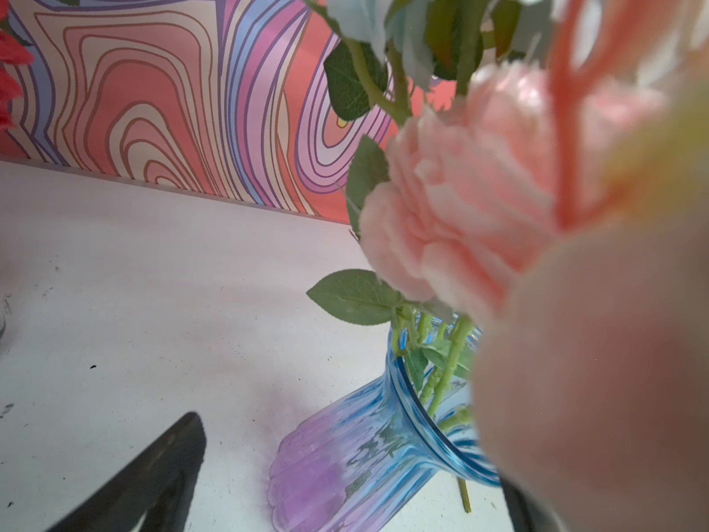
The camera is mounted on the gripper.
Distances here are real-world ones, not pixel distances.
the point at (207, 99) to the point at (86, 266) straight line - 27.4 cm
spatial distance the point at (195, 64) to the point at (66, 54) - 14.2 cm
the point at (86, 266) minus the point at (46, 319) depth - 5.2 cm
the point at (207, 99) z-depth - 44.1 cm
